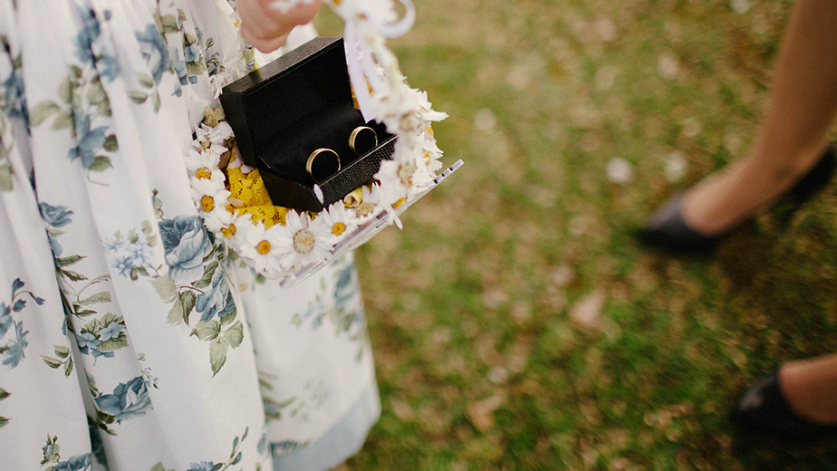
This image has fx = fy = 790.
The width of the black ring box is 0.085 m.
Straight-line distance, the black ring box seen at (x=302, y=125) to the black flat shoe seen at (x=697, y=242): 0.572 m.
